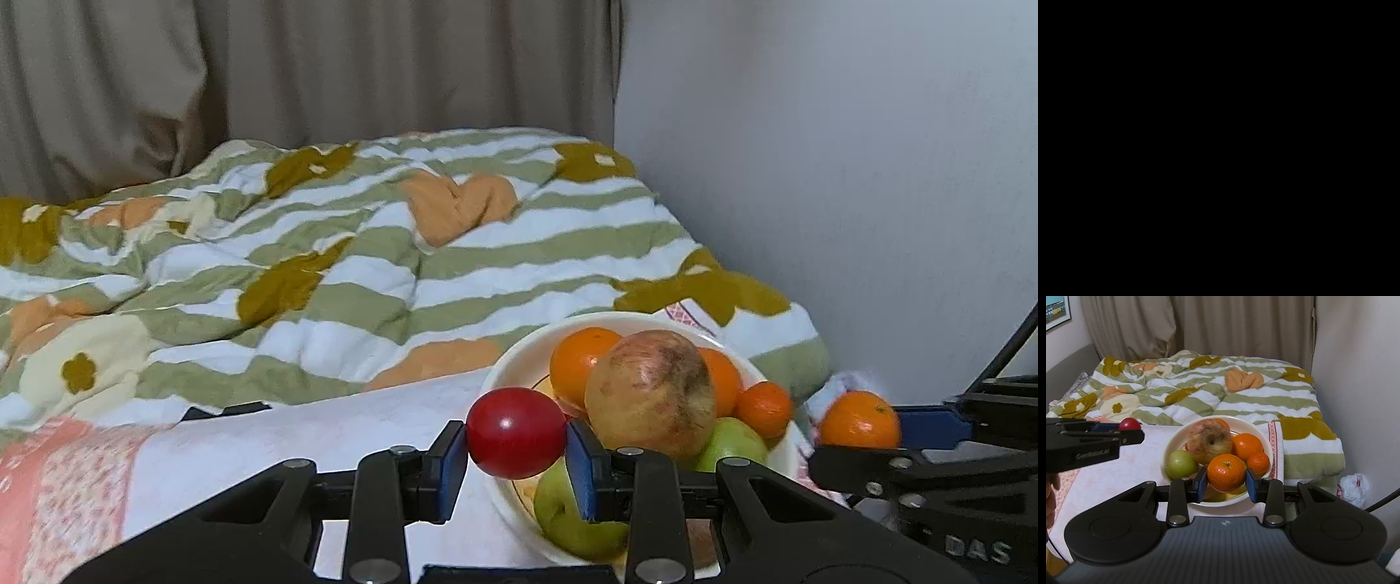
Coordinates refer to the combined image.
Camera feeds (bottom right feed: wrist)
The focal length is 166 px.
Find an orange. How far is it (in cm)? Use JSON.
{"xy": [1226, 473], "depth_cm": 12.6}
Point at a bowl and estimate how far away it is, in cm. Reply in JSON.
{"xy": [1264, 437], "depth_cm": 30.5}
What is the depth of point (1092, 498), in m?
0.25
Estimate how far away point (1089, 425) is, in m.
0.17
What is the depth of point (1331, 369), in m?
0.79
